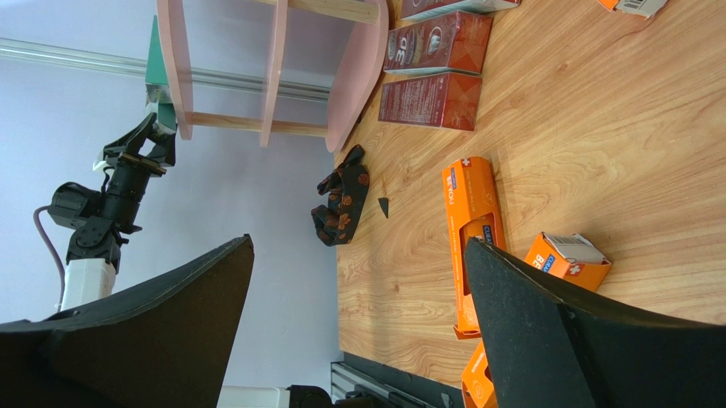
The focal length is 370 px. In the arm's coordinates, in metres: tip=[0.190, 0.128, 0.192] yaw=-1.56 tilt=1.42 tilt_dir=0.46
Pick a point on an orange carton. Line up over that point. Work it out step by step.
Orange carton: at (563, 255)
Spot straight below the gripper: (666, 253)
Offset right in the picture ≈ -0.038 m
Offset up in the picture ≈ 0.000 m
Picture right, in the arm's axes = (cos(yaw), sin(yaw)) = (cos(-1.56), sin(-1.56)) = (0.011, -1.000)
Picture up, in the arm's axes = (-sin(yaw), cos(yaw)) = (1.000, 0.011)
Move = offset right * picture right + offset up * picture up = -0.038 * (0.011, -1.000) + 0.000 * (1.000, 0.011) = (0.000, 0.038) m
Goal = tip + move = (0.190, 0.128) + (0.000, 0.038) = (0.190, 0.166) m
Distance to move = sqrt(0.000^2 + 0.038^2) = 0.038 m
Lined up before moving (within 0.02 m)? 0.038 >= 0.02, so no
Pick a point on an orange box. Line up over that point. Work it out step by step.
Orange box: at (477, 386)
Spot straight below the gripper: (666, 253)
Offset right in the picture ≈ -0.137 m
Offset up in the picture ≈ -0.099 m
Picture right, in the arm's axes = (cos(yaw), sin(yaw)) = (cos(-1.56), sin(-1.56)) = (0.011, -1.000)
Picture up, in the arm's axes = (-sin(yaw), cos(yaw)) = (1.000, 0.011)
Move = offset right * picture right + offset up * picture up = -0.137 * (0.011, -1.000) + (-0.099) * (1.000, 0.011) = (-0.101, 0.136) m
Goal = tip + move = (0.190, 0.128) + (-0.101, 0.136) = (0.089, 0.264) m
Distance to move = sqrt((-0.101)^2 + 0.136^2) = 0.169 m
Lined up before moving (within 0.02 m)? 0.169 >= 0.02, so no
